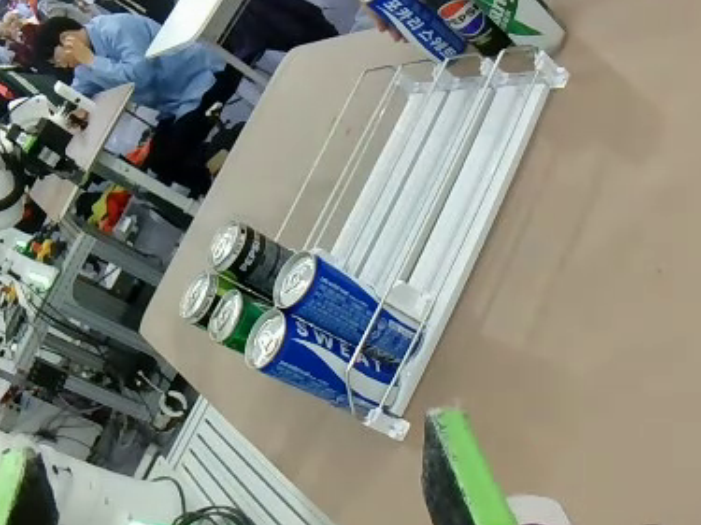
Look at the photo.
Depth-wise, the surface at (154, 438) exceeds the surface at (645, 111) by 233 centimeters.
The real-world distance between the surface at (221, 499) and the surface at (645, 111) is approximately 80 centimeters.
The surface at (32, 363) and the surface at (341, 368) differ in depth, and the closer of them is the surface at (341, 368).
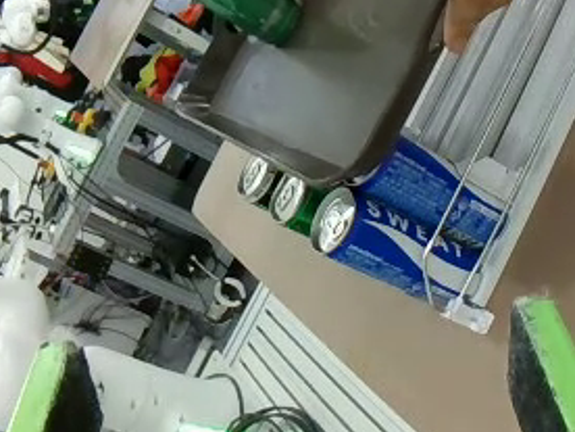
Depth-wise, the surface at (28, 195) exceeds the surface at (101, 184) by 51 centimeters.
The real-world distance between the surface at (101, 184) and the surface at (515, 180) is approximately 225 centimeters.
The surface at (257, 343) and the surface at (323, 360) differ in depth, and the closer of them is the surface at (323, 360).
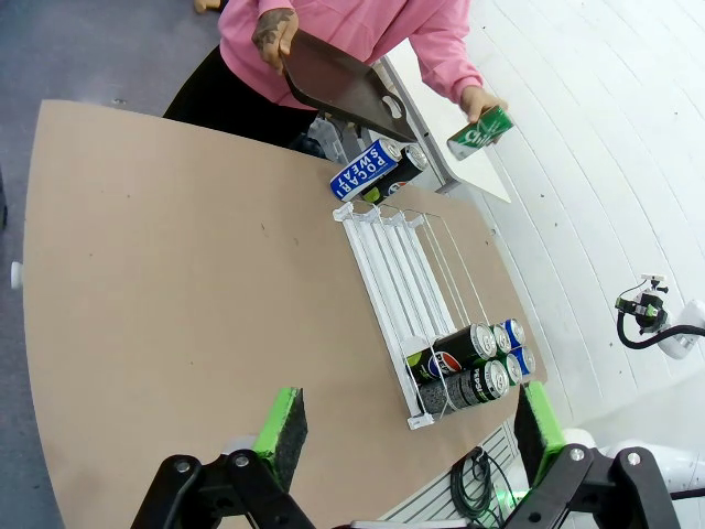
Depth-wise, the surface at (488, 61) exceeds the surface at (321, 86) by 142 centimeters.
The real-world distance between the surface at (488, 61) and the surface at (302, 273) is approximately 218 centimeters.
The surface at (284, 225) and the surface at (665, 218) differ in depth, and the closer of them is the surface at (284, 225).
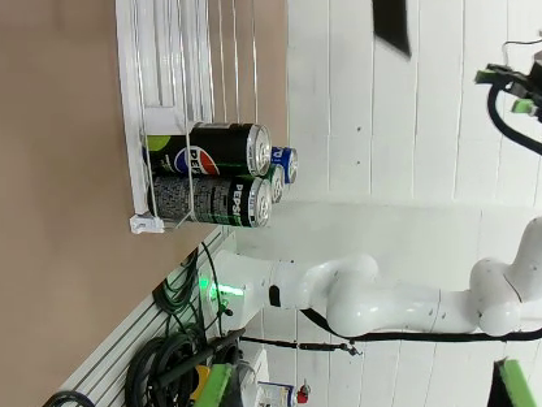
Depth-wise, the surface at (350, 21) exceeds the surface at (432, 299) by 87 centimeters.
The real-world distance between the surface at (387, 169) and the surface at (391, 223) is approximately 23 centimeters.
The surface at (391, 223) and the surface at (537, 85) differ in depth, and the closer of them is the surface at (537, 85).
